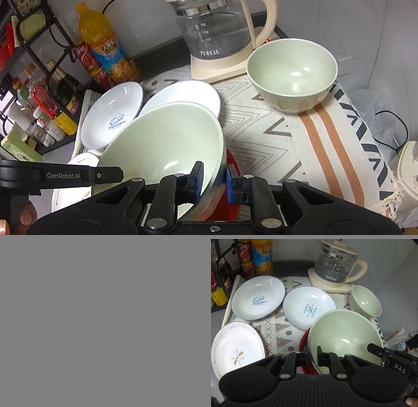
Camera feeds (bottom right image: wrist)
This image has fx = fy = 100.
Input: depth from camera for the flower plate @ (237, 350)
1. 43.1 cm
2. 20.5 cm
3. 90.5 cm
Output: 2
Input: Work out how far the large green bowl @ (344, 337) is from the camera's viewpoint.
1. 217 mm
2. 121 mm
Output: 1
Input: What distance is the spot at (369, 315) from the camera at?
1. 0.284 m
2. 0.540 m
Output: 1
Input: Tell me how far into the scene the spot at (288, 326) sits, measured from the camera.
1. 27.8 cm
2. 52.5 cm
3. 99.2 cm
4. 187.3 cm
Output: 1
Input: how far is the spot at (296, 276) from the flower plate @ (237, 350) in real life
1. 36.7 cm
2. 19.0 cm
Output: 1
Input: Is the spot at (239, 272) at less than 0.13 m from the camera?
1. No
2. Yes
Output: 1
